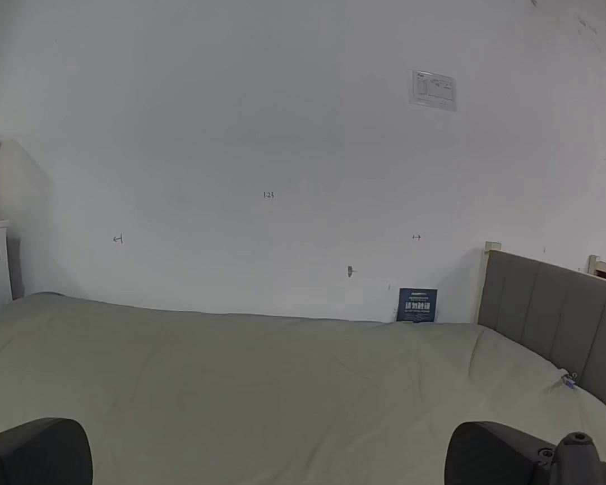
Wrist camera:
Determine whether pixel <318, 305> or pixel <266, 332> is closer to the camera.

Pixel <266, 332>

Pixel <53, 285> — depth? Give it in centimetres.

119.2 centimeters

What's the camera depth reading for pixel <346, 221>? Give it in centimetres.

124.2 centimeters

